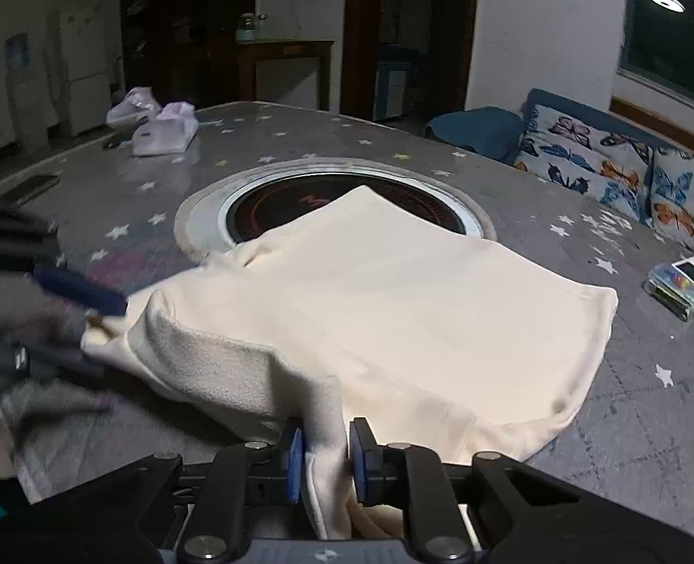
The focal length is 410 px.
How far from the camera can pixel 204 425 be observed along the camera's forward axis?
196 millimetres

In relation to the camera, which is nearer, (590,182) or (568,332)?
(568,332)

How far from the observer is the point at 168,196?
0.432 metres

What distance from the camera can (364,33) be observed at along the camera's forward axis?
2.399 meters

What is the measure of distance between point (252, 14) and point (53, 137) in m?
2.649

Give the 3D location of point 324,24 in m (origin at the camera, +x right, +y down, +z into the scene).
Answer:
(-0.127, -1.757, 2.385)

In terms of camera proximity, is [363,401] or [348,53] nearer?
[363,401]

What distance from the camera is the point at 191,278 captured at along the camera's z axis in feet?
0.862

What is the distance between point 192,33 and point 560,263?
4075 millimetres

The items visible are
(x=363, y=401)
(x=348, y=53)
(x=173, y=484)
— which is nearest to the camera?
(x=173, y=484)

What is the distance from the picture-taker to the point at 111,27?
3.303 meters

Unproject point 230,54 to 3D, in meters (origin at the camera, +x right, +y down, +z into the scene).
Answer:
(-0.650, -1.342, 2.065)

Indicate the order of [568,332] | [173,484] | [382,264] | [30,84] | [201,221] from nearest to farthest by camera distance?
[173,484], [568,332], [382,264], [201,221], [30,84]

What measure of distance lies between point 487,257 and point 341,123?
1.637 ft

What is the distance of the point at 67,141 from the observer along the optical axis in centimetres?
328.9

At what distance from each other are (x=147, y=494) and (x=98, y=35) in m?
4.757

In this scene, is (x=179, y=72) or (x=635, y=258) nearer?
(x=635, y=258)

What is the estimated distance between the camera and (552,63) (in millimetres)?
1719

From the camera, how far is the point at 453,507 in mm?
64

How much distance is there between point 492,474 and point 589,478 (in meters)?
0.160

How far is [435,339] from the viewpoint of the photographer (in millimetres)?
259

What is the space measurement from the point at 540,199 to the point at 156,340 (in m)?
0.505

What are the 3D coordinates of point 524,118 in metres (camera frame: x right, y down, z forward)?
(0.874, -0.825, 1.790)
